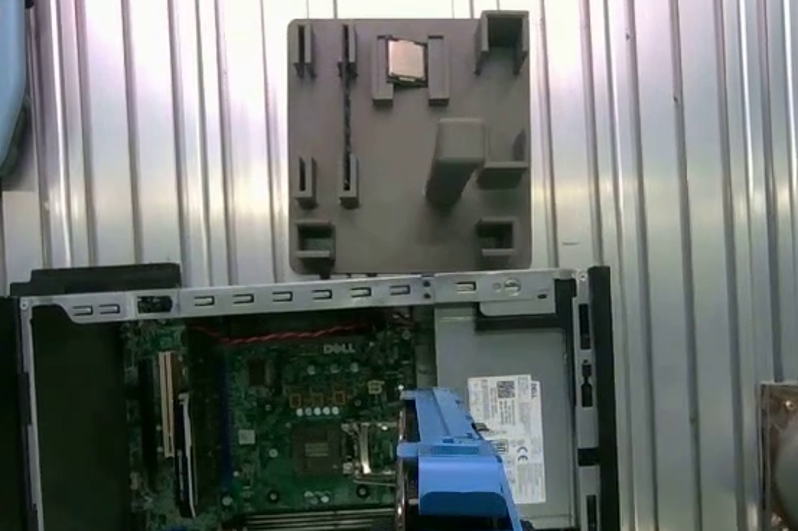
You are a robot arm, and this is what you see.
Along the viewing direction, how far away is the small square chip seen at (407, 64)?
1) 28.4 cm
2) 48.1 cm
2
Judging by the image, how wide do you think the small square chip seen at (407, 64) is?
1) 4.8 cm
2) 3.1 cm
2
